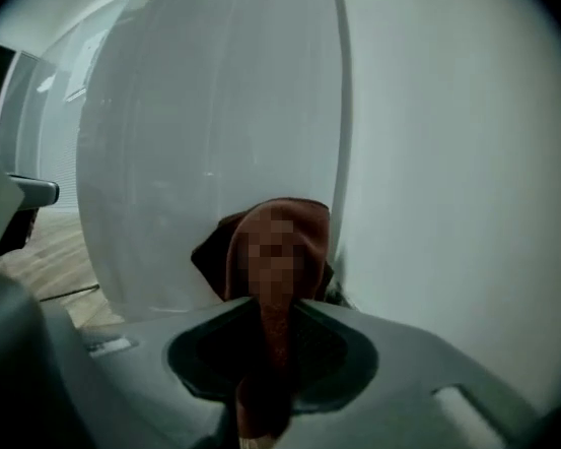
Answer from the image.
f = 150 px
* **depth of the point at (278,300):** 4 inches
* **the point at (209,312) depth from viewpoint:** 3 inches
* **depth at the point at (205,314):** 3 inches
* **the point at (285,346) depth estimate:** 3 inches
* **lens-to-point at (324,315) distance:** 3 inches
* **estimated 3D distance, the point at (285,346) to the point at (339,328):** 2 inches
